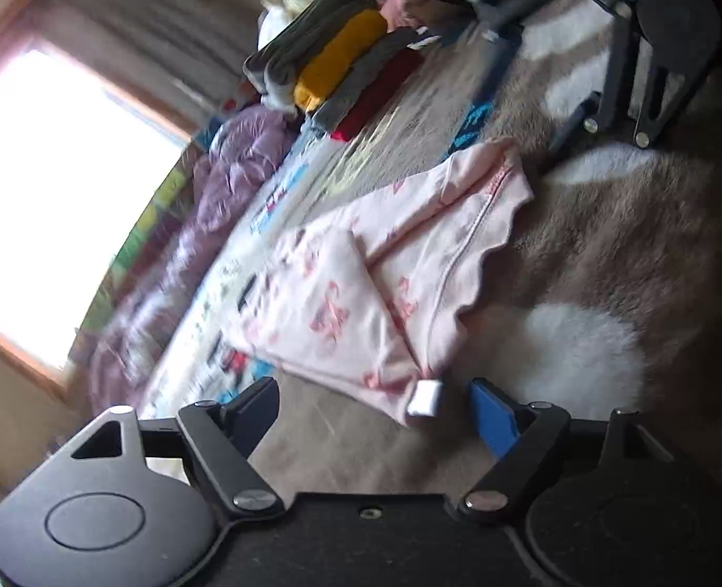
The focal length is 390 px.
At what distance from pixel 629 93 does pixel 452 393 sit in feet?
0.50

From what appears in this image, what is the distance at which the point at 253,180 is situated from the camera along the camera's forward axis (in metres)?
1.46

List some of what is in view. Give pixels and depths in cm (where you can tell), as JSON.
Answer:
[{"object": "cartoon-print sheet", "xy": [223, 293]}, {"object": "rumpled purple quilt", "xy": [234, 177], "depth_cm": 150.2}, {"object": "big blown-out window", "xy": [39, 188]}]

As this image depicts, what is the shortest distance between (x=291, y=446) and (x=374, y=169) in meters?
0.28

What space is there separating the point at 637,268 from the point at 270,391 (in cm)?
13.5

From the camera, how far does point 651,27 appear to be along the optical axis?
9.5 cm

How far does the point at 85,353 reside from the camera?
1.49 m

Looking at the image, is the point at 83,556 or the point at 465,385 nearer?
the point at 83,556

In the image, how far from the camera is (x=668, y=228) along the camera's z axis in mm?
100

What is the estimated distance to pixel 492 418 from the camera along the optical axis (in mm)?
112

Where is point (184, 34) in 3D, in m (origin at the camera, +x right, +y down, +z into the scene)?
(-0.909, -1.312, 1.540)

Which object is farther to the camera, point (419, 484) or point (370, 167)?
point (370, 167)

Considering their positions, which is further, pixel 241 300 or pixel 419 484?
pixel 241 300

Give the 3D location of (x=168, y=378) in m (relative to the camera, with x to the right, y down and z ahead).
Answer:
(-0.467, 0.204, 0.862)

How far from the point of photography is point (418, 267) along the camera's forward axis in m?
0.20

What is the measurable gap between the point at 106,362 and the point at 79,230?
68.4 cm

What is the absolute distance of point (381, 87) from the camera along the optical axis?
0.55m

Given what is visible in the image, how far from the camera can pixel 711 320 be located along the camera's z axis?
7.5 cm
